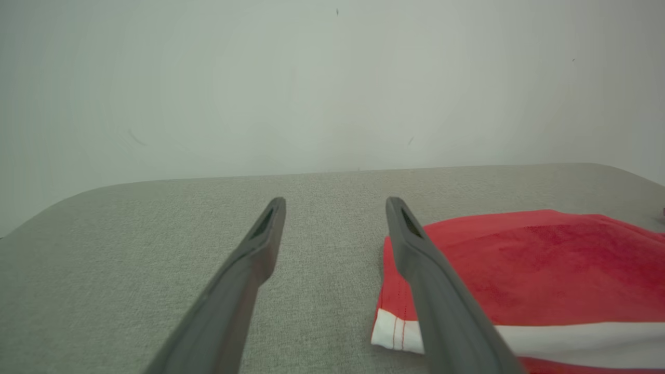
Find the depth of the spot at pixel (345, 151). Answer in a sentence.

It's about 54.8 centimetres away.

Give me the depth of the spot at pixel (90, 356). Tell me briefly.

14.6 centimetres.

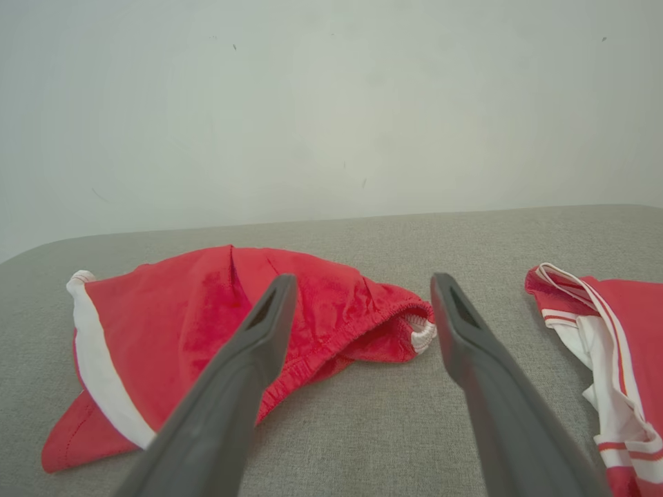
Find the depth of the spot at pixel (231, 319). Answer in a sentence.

It's about 25.7 centimetres away.

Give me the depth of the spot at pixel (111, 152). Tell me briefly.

68.7 centimetres.

